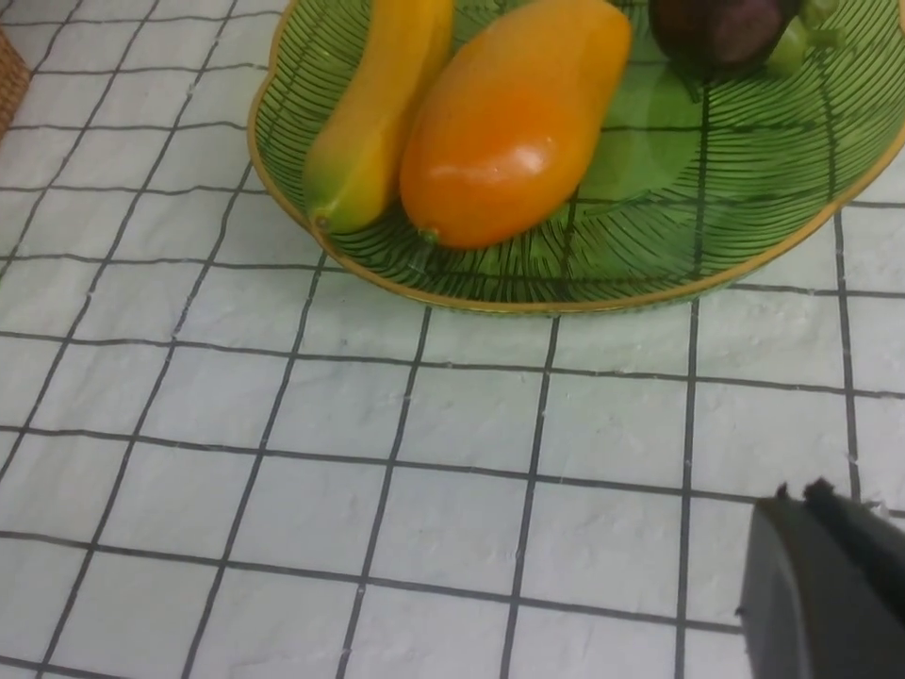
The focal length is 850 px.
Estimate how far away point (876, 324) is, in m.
0.282
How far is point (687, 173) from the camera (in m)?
0.331
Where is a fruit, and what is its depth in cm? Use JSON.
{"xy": [503, 140], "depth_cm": 29.3}
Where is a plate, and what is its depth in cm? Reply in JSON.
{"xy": [734, 161], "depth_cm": 33.0}
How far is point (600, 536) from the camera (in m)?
0.259
